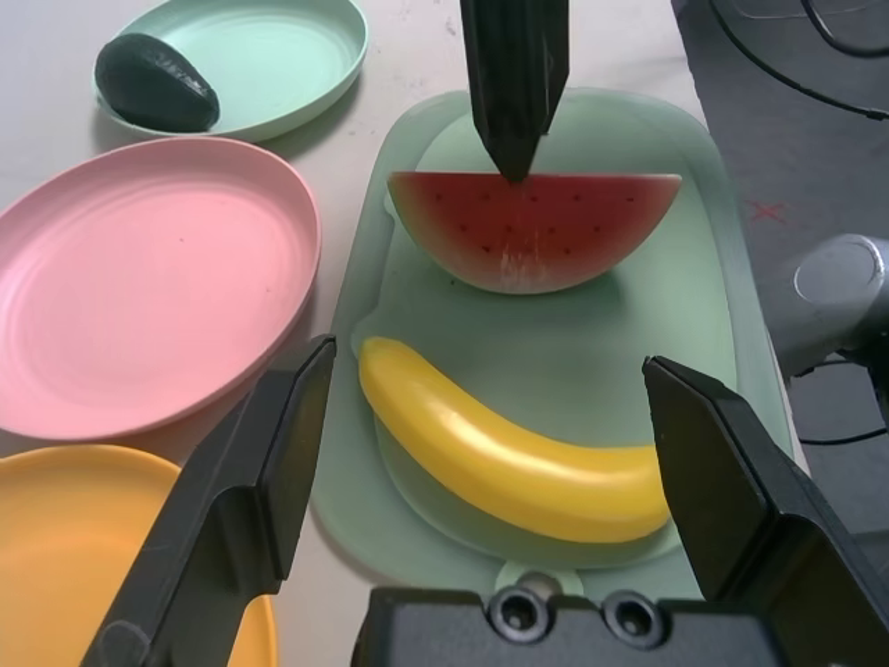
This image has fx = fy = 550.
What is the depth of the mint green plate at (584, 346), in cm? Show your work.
True size ≈ 21.8 cm
Edge pixels: (336, 318), (775, 368)
Size in pixels = √((775 - 336)² + (368 - 318)²) = 442 px
Distance from the camera = focal length · true size / size in pixels = 550 · 21.8 / 442 = 27.1 cm
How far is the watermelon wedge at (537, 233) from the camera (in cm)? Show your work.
True size ≈ 11.4 cm
Edge pixels: (408, 232), (648, 235)
Size in pixels = √((648 - 408)² + (235 - 232)²) = 240 px
Distance from the camera = focal length · true size / size in pixels = 550 · 11.4 / 240 = 26.1 cm
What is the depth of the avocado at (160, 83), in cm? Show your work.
True size ≈ 6.0 cm
Edge pixels: (125, 119), (185, 59)
Size in pixels = √((185 - 125)² + (119 - 59)²) = 85 px
Distance from the camera = focal length · true size / size in pixels = 550 · 6.0 / 85 = 38.8 cm
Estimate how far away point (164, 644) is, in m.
0.062
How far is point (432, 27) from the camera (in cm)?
44.6
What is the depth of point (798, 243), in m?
1.316
